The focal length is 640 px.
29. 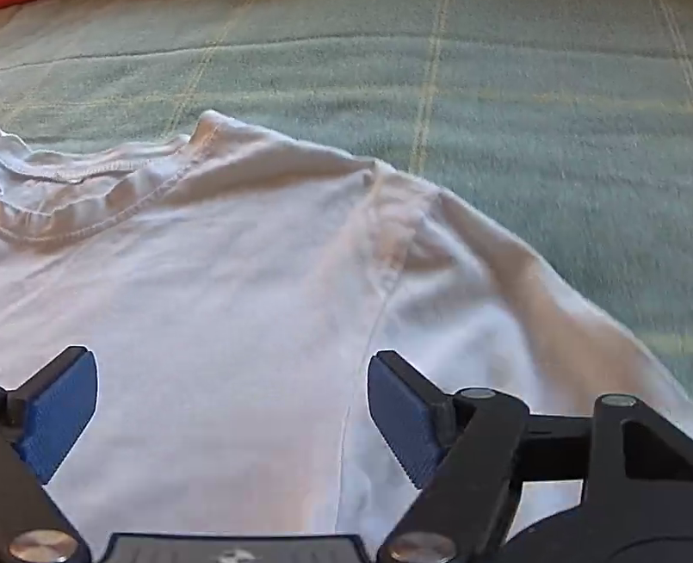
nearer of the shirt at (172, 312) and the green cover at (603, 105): the shirt
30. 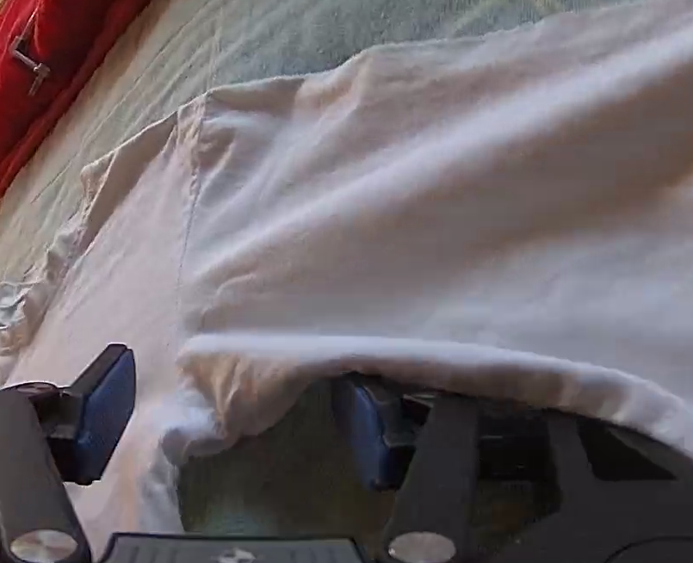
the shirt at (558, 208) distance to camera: 5.7 inches
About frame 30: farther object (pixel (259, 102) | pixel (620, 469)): pixel (259, 102)
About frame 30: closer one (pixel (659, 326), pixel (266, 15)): pixel (659, 326)
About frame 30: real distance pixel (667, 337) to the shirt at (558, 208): 1.7 inches
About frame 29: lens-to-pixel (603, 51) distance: 13.7 inches
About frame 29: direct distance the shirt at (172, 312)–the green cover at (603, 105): 9.7 inches
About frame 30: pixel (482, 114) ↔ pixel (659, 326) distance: 3.3 inches
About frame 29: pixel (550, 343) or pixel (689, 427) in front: pixel (689, 427)
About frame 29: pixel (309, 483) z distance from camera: 8.5 inches
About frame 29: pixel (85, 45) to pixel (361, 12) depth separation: 2.5 inches
